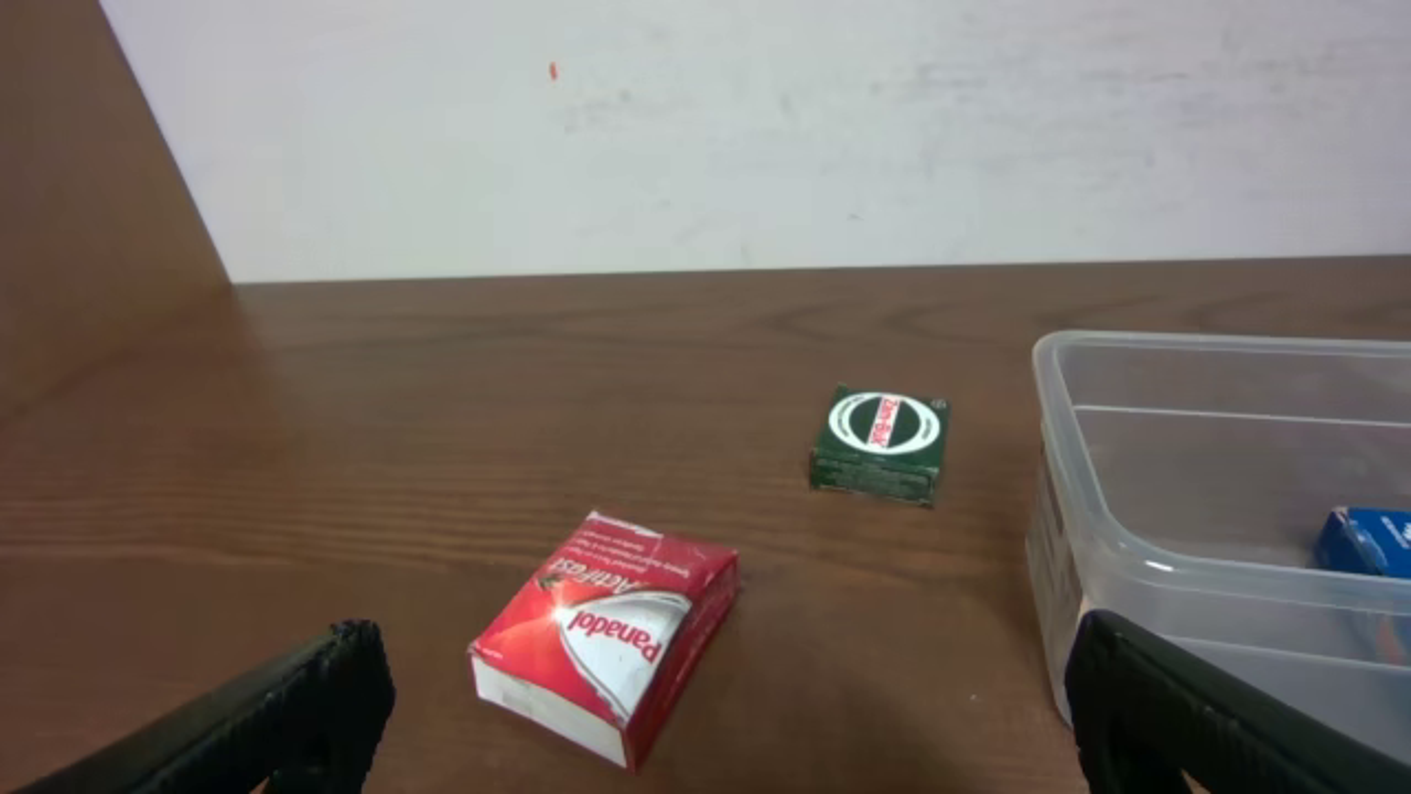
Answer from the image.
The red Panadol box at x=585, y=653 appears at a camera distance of 9.9 in.
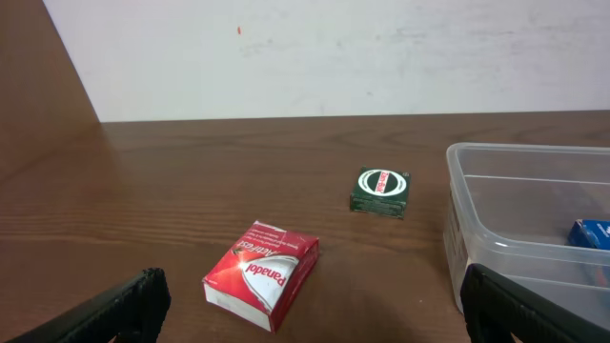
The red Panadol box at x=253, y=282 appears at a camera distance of 9.9 in.
